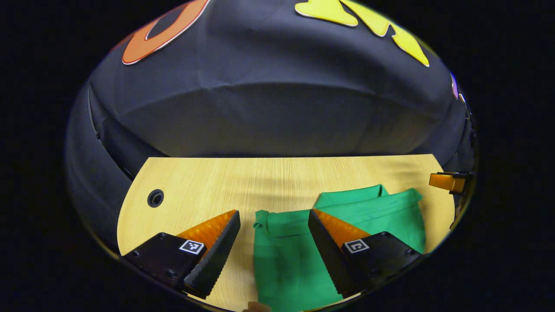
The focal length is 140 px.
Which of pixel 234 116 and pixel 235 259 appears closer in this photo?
pixel 235 259

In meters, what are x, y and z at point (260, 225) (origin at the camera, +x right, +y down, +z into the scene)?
(-0.025, 0.121, 0.197)

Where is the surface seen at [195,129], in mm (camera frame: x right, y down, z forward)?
(-165, -67, 245)

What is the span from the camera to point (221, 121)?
9.22 inches

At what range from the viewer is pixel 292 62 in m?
0.15

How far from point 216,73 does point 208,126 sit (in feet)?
0.39

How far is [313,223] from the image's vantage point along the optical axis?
0.13 metres

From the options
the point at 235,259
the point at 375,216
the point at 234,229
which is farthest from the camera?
the point at 375,216

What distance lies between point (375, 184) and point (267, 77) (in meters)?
0.31

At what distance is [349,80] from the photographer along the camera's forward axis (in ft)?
0.54

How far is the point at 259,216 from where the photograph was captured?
20.7 cm

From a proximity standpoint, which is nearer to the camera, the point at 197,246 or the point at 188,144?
the point at 197,246

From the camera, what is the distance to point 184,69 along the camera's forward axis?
148 mm

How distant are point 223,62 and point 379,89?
0.857 feet

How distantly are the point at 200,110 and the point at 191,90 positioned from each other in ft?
0.16

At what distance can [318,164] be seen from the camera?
29.3 centimetres

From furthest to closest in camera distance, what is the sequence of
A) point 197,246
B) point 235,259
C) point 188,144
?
1. point 188,144
2. point 235,259
3. point 197,246

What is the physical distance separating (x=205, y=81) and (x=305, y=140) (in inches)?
8.73

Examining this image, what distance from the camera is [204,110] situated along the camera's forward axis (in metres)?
0.21

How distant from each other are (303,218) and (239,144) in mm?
201

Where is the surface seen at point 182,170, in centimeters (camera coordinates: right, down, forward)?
(-22.7, 3.2, 28.0)

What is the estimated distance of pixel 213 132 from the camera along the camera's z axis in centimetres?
25.2

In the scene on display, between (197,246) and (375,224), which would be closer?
(197,246)
